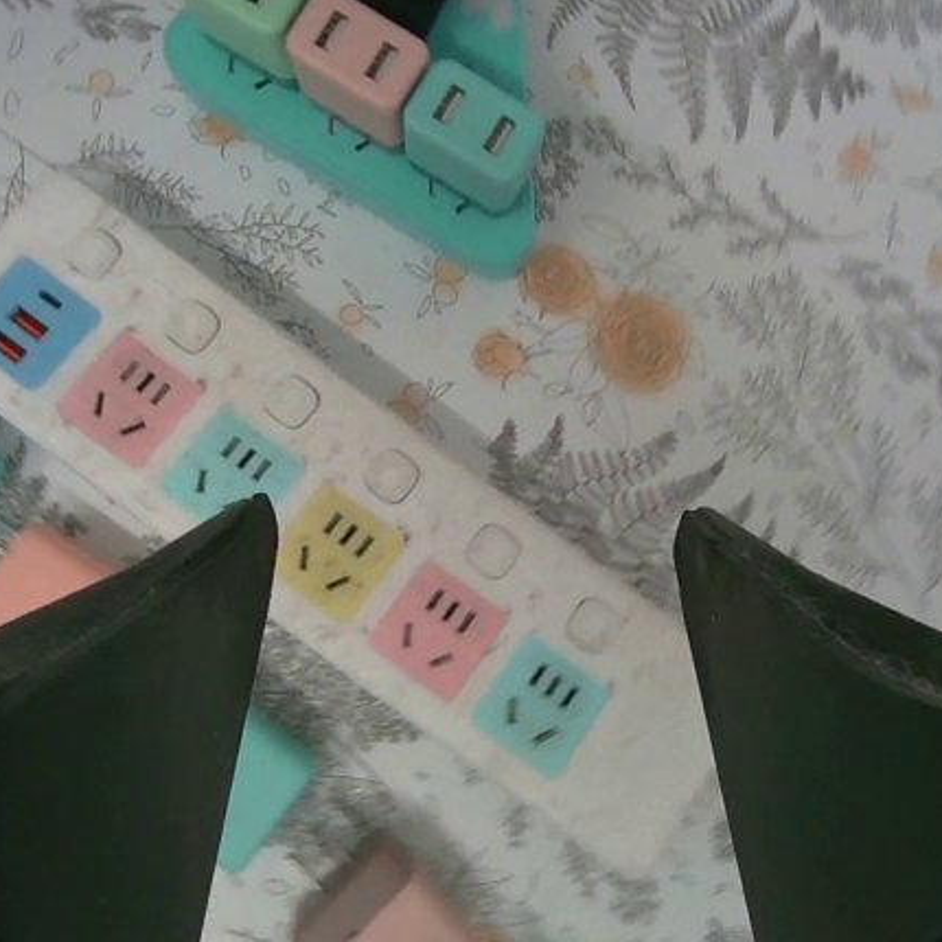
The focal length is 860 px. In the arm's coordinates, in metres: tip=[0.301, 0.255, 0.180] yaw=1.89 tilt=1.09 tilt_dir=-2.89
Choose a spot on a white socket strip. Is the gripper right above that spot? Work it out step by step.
White socket strip: at (627, 778)
Spot straight below the gripper: (423, 562)
Offset right in the picture ≈ 0.069 m
Offset up in the picture ≈ -0.069 m
Picture right, in the arm's axes = (cos(yaw), sin(yaw)) = (cos(1.89), sin(1.89)) = (-0.314, 0.949)
Picture up, in the arm's axes = (-sin(yaw), cos(yaw)) = (-0.949, -0.314)
Move = offset right × picture right + offset up × picture up = 0.069 × (-0.314, 0.949) + (-0.069) × (-0.949, -0.314) = (0.044, 0.087) m
Goal = tip + move = (0.301, 0.255) + (0.044, 0.087) = (0.345, 0.342) m
Distance to move = √(0.044² + 0.087²) = 0.097 m
Lined up (within 0.02 m)? 0.097 ≥ 0.02, so no
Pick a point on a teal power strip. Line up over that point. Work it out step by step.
Teal power strip: at (472, 33)
Spot straight below the gripper: (423, 562)
Offset right in the picture ≈ 0.013 m
Offset up in the picture ≈ 0.186 m
Picture right, in the arm's axes = (cos(yaw), sin(yaw)) = (cos(1.89), sin(1.89)) = (-0.314, 0.949)
Picture up, in the arm's axes = (-sin(yaw), cos(yaw)) = (-0.949, -0.314)
Move = offset right × picture right + offset up × picture up = 0.013 × (-0.314, 0.949) + 0.186 × (-0.949, -0.314) = (-0.181, -0.046) m
Goal = tip + move = (0.301, 0.255) + (-0.181, -0.046) = (0.120, 0.209) m
Distance to move = √((-0.181)² + (-0.046)²) = 0.187 m
Lined up already (within 0.02 m)? 0.187 ≥ 0.02, so no
